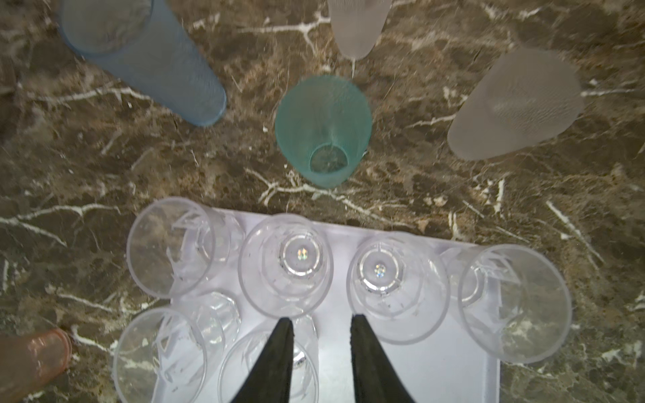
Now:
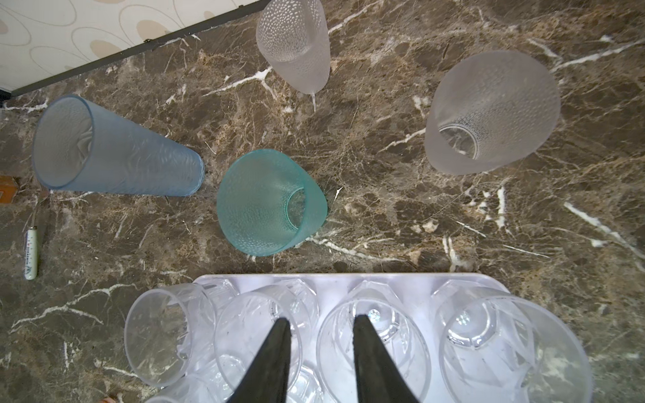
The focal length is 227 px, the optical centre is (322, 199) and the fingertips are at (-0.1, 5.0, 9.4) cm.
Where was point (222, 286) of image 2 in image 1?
[231, 222]
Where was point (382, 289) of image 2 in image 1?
[395, 244]
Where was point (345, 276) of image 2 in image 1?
[359, 231]
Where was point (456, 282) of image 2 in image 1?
[458, 249]
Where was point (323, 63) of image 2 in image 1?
[377, 30]
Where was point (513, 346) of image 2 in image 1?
[496, 306]
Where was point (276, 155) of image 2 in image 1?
[339, 87]
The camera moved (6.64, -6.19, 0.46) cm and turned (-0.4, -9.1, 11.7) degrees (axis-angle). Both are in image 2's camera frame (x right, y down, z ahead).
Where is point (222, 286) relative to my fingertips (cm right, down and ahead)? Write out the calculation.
Same point in image 1: (231, 222)
Lens distortion: small
Corrected for the turn = (231, 222) rotated by (0.4, 9.1, -11.7) degrees = (276, 233)
Shift in x = 276 - 222 = 54 px
Pixels from centre = 276 - 322 = -46 px
Depth = (focal length × move right - pixels from centre × move ahead) / shift = (227 × 6.64 - (-46) × 0.46) / 54 = (1507.28 - (-21.16)) / 54 = 1528.44 / 54 = 28.3 cm
Right of the camera ≈ -12.4 cm
Down from the camera ≈ 10.2 cm
Offset = (right, down, depth) - fingertips = (-12.4, 10.2, 28.3) - (-0.1, 5.0, 9.4) = (-12.3, 5.2, 18.9) cm
Between the fingers? no
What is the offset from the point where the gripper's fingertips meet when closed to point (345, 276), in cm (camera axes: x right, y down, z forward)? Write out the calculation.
Same point in image 1: (359, 231)
Lens distortion: small
Corrected for the turn = (359, 231) rotated by (0.4, 9.1, -11.7) degrees = (403, 218)
Shift in x = 403 - 345 = 58 px
Pixels from centre = 403 - 322 = 81 px
Depth = (focal length × move right - pixels from centre × move ahead) / shift = (227 × 6.64 - 81 × 0.46) / 58 = (1507.28 - 37.26) / 58 = 1470.02 / 58 = 25.3 cm
Right of the camera ≈ 2.6 cm
Down from the camera ≈ 8.0 cm
Offset = (right, down, depth) - fingertips = (2.6, 8.0, 25.3) - (-0.1, 5.0, 9.4) = (2.7, 3.0, 15.9) cm
Between the fingers? no
